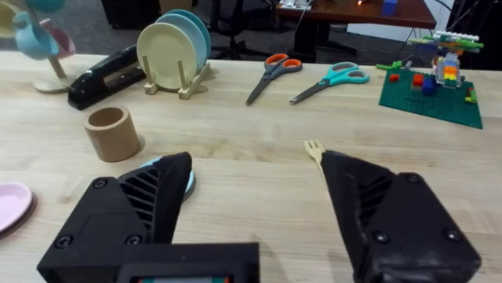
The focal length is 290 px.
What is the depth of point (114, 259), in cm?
9.7
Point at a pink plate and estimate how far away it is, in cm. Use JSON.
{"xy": [12, 206], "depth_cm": 33.7}
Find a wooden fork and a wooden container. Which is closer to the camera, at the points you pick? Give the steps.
Wooden fork: pixel (314, 151), depth ≈ 41.4 cm
Wooden container: pixel (112, 133), depth ≈ 37.2 cm
Depths: 37.2 < 41.4
Answer: wooden container
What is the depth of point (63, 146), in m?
0.421
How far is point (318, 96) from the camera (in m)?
0.540
